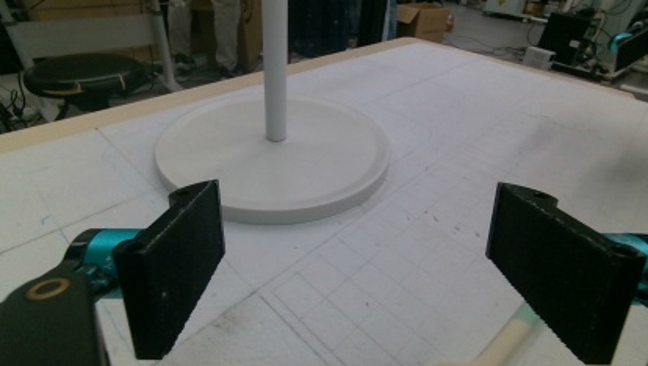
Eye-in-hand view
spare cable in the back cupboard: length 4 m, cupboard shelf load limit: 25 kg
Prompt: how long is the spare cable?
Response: the spare cable is 4 m long.

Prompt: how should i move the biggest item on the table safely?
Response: grip it low down near its base and move it slowly so it doesn't tip.

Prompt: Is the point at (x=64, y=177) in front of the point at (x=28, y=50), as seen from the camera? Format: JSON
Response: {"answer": true}

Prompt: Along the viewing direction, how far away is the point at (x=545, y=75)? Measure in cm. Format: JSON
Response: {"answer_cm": 56.4}

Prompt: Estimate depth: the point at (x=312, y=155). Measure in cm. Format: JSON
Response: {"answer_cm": 29.3}

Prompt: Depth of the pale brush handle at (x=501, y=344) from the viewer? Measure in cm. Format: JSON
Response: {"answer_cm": 17.6}

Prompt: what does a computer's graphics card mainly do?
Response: it mainly handles drawing images and video for the display.

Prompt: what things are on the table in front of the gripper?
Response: a round white base with a pole, and a pale stick

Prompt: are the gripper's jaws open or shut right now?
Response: wide open

